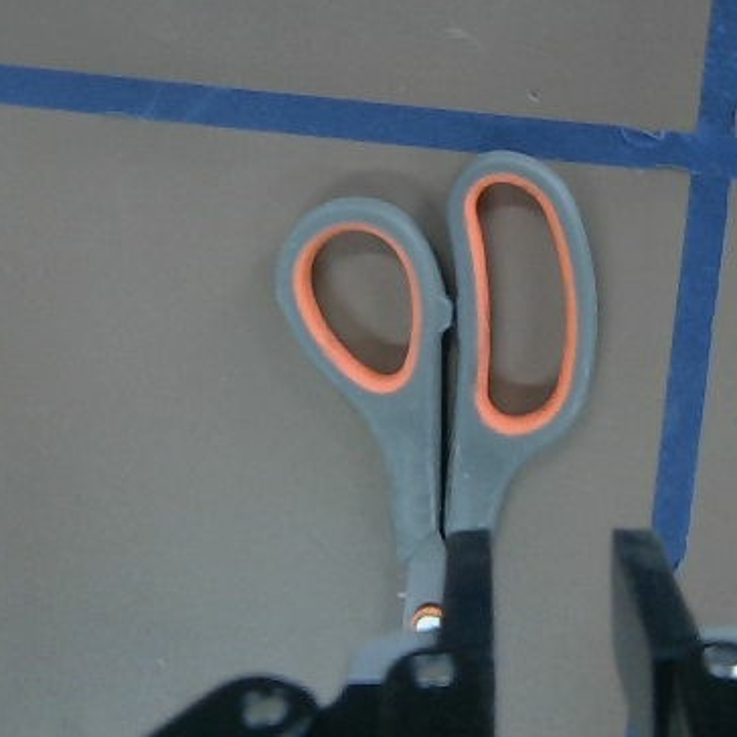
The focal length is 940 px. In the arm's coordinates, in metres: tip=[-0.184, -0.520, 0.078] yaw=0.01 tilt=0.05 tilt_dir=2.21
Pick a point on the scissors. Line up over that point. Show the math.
Scissors: at (493, 442)
Going straight down, the gripper lands at: (540, 459)
Error right in the picture ≈ -0.012 m
Error up in the picture ≈ 0.005 m
Picture right, in the arm's axes = (cos(yaw), sin(yaw)) = (cos(0.01), sin(0.01)) = (1.000, 0.010)
Picture up, in the arm's axes = (-sin(yaw), cos(yaw)) = (-0.010, 1.000)
Move = error right · picture right + error up · picture up = -0.012 · (1.000, 0.010) + 0.005 · (-0.010, 1.000) = (-0.012, 0.005) m
Target = tip + move = (-0.184, -0.520) + (-0.012, 0.005) = (-0.196, -0.515) m
Distance to move = √((-0.012)² + 0.005²) = 0.013 m
Lined up already (within 0.02 m)? 0.013 < 0.02, so yes
